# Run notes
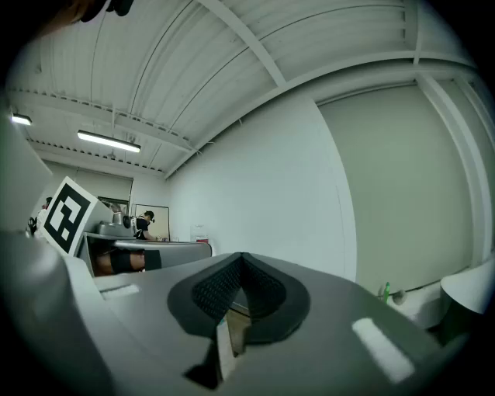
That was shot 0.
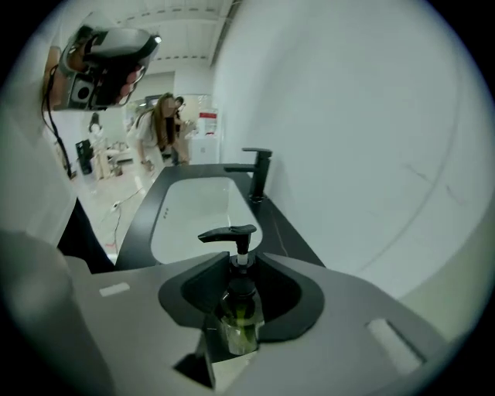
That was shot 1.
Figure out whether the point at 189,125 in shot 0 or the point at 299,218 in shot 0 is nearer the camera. The point at 299,218 in shot 0
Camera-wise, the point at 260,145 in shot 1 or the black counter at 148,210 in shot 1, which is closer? The black counter at 148,210 in shot 1
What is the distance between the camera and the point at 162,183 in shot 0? Roughly 3.26 m
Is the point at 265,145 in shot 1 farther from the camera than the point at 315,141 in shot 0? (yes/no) No
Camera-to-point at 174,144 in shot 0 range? Roughly 1.85 m
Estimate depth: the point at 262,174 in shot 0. Roughly 1.25 m
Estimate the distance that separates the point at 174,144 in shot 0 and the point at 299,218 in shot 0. Roughly 2.31 m
